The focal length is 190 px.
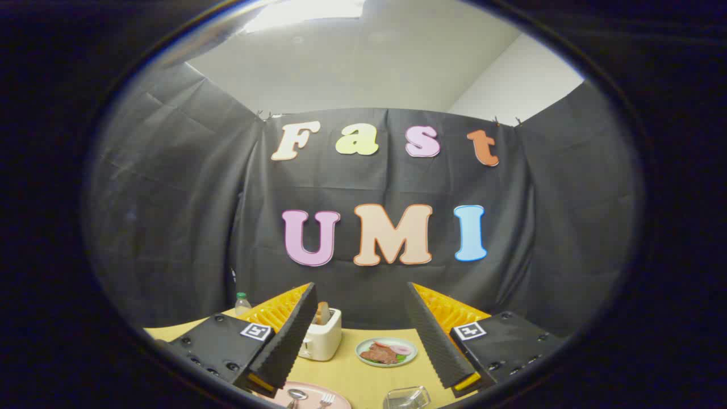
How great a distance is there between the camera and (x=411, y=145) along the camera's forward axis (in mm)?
918

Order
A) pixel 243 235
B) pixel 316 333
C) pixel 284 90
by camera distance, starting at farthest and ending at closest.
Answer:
pixel 284 90, pixel 243 235, pixel 316 333

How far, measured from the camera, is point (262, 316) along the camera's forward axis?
81mm

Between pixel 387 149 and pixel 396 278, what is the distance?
28.45 inches

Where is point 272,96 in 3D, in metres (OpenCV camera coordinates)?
(-1.253, -1.740, 1.731)

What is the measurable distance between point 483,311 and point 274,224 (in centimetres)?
116.0

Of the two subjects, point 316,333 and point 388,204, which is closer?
point 316,333

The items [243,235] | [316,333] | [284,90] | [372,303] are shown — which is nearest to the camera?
[316,333]

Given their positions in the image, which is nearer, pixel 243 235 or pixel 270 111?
pixel 243 235

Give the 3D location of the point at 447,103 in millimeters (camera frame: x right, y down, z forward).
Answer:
(1119, -1757, 2012)

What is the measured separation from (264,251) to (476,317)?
3.130 ft

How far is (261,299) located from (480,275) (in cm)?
109.3

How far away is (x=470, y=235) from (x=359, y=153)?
2.375 ft

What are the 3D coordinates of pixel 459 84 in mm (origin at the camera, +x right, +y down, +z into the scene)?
(1215, -1924, 1650)

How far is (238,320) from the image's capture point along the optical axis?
0.063 m

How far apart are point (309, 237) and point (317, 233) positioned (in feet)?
0.152

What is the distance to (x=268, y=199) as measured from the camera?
0.886 metres

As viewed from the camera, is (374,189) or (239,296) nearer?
(239,296)

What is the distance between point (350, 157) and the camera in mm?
927

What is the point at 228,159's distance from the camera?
2.764 feet

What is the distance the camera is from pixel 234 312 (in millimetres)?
553

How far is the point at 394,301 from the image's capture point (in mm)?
728

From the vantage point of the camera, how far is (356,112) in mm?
1013
